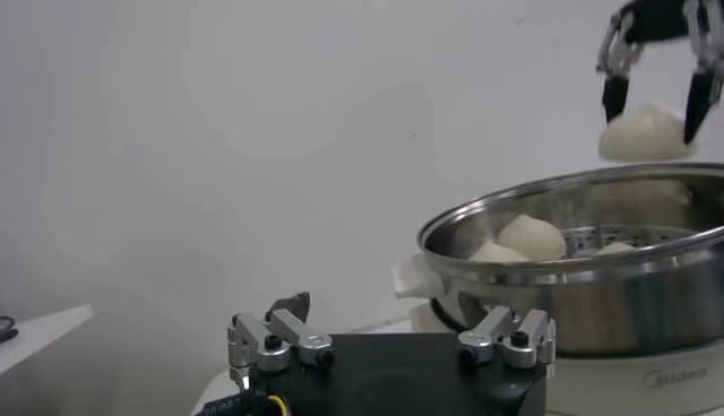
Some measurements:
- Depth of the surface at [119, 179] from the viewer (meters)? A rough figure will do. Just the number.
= 0.63
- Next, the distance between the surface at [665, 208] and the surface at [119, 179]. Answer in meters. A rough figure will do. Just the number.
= 0.78
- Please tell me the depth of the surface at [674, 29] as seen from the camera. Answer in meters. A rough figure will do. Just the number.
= 0.31
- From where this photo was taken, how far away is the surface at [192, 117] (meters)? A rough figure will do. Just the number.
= 0.62
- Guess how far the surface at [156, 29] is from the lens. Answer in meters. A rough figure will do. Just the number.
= 0.59
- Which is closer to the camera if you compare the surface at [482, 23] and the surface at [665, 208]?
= surface at [665, 208]
